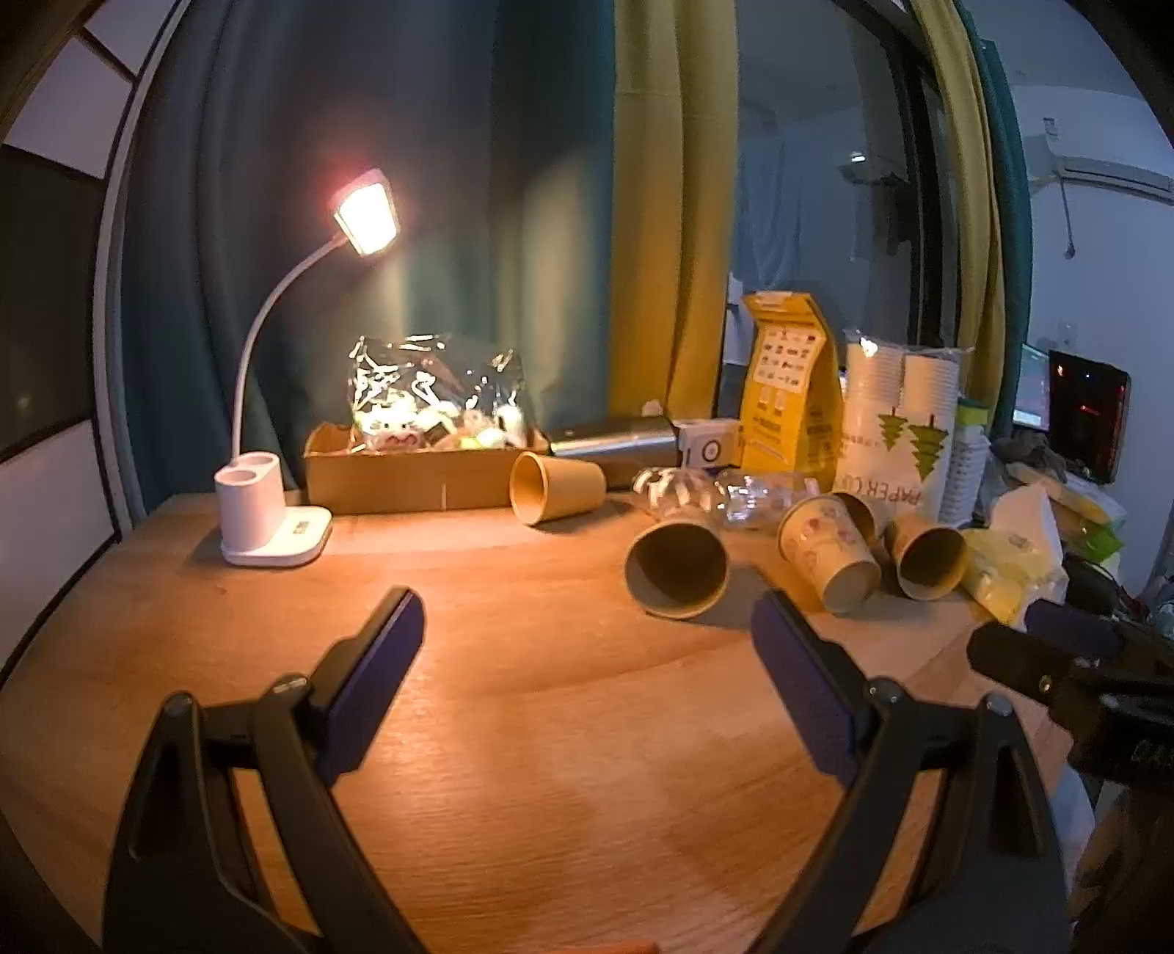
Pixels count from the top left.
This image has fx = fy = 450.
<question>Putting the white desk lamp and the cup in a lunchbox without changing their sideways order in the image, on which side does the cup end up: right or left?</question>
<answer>Right.</answer>
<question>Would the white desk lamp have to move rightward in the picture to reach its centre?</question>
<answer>Yes.</answer>
